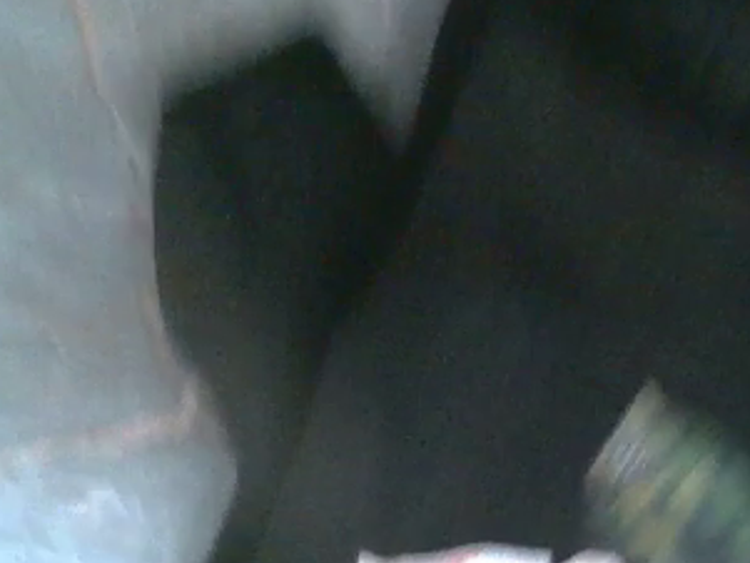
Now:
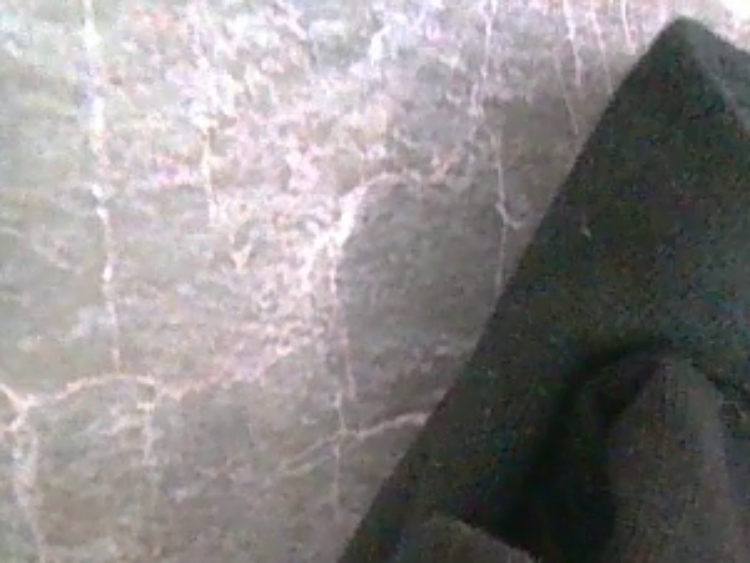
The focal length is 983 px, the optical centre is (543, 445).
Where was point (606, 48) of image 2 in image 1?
out of view
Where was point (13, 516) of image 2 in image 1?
out of view
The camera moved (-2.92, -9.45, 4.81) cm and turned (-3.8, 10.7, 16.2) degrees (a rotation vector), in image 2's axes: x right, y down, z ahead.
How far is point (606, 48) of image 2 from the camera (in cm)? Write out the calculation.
In image 1: out of view, so can't triangulate
Depth by eye ~ 9.8 cm
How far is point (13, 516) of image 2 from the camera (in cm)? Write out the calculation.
In image 1: out of view, so can't triangulate
Depth by eye ~ 7.5 cm
